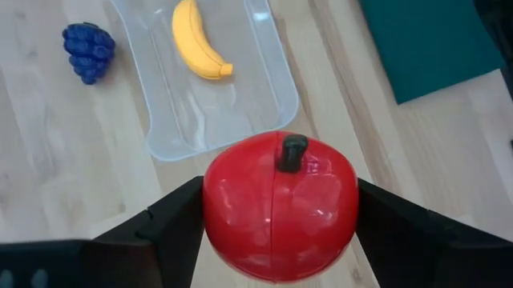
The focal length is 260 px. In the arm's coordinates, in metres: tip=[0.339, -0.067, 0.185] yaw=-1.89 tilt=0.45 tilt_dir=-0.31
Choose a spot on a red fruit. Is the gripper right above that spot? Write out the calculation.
Red fruit: pixel (280, 207)
Spot straight below the gripper: (282, 191)
Offset right in the picture ≈ -0.003 m
Offset up in the picture ≈ -0.002 m
Picture right, in the arm's axes = (cos(yaw), sin(yaw)) = (cos(-1.89), sin(-1.89)) = (-0.314, -0.949)
Picture up, in the arm's axes = (-sin(yaw), cos(yaw)) = (0.949, -0.314)
Move = offset right * picture right + offset up * picture up = -0.003 * (-0.314, -0.949) + (-0.002) * (0.949, -0.314) = (-0.001, 0.003) m
Goal = tip + move = (0.339, -0.067) + (-0.001, 0.003) = (0.338, -0.064) m
Distance to move = sqrt((-0.001)^2 + 0.003^2) = 0.003 m
Lined up (within 0.02 m)? 0.003 < 0.02, so yes
